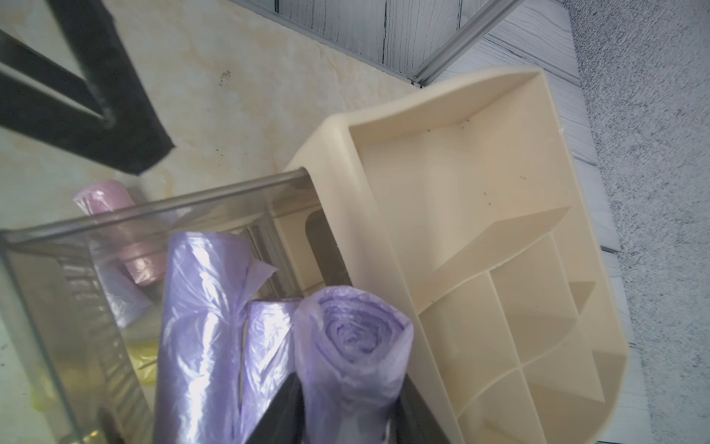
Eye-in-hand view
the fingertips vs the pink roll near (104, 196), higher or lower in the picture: Lower
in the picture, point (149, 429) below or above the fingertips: Below
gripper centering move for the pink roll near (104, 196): Left by 23.8 cm, up by 1.2 cm
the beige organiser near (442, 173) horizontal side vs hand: Right
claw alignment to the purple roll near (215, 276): Left by 6.8 cm, up by 1.5 cm
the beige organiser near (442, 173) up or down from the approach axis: Up
